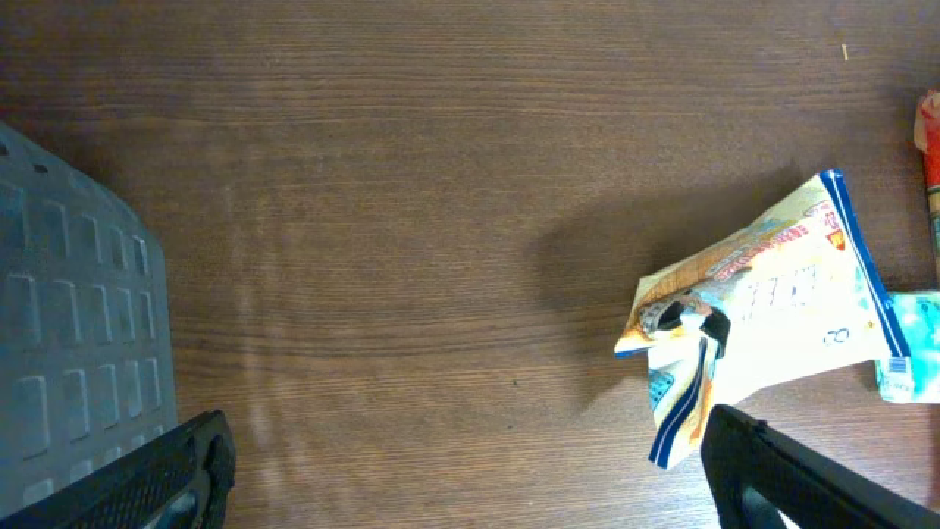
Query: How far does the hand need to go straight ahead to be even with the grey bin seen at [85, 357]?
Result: Approx. 10.2cm
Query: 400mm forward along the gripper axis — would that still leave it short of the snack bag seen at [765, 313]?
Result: No
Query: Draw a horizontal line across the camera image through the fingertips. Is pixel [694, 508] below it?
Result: Yes
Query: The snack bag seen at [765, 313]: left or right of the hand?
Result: Right
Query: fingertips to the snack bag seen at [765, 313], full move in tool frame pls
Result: Right by 18.6cm, down by 8.6cm, forward by 18.5cm
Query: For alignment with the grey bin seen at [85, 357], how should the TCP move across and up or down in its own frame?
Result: Left by 17.4cm, down by 5.9cm
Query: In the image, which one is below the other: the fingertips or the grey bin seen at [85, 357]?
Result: The fingertips
